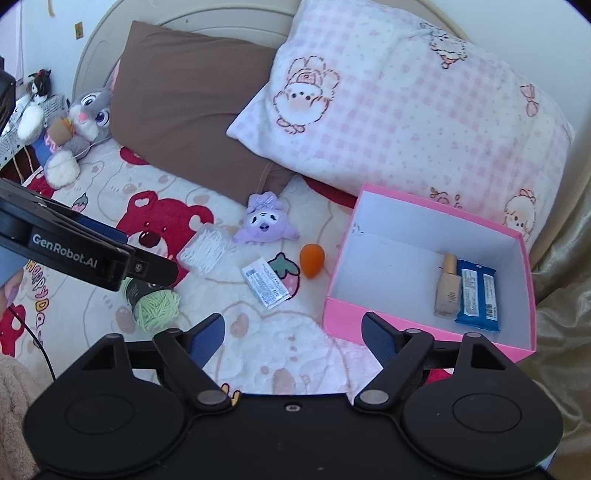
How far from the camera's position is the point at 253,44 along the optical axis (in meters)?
0.496

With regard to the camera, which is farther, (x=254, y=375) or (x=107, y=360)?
(x=254, y=375)

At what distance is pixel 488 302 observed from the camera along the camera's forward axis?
356mm

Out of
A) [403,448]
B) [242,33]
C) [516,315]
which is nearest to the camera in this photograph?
[403,448]

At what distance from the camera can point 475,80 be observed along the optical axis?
1.093 ft

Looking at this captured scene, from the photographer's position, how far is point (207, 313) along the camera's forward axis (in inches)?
15.74

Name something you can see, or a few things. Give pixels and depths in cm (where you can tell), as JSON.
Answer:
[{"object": "white packet", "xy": [265, 283], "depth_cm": 40.8}, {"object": "brown pillow", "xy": [192, 100], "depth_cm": 50.7}, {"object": "blue packet", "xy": [477, 295], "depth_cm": 36.9}, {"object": "pink checked pillow", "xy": [406, 96], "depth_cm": 38.6}, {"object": "purple plush", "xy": [264, 223], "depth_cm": 45.5}, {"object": "clear floss box", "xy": [205, 253]}]

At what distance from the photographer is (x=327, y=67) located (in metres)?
0.380

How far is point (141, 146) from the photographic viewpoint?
2.004 ft

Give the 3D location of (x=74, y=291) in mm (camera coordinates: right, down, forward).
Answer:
(-424, 68, 409)

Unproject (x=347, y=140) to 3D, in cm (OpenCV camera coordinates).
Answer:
(9.3, -19.7, 43.3)

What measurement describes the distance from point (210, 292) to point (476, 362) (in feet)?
1.308

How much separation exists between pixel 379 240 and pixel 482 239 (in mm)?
184

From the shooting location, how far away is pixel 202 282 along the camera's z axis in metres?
0.434

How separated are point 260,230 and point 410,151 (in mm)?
298

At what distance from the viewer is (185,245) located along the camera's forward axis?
0.448m

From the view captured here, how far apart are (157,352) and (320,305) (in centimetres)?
33.6

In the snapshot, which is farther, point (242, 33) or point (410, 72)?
point (242, 33)
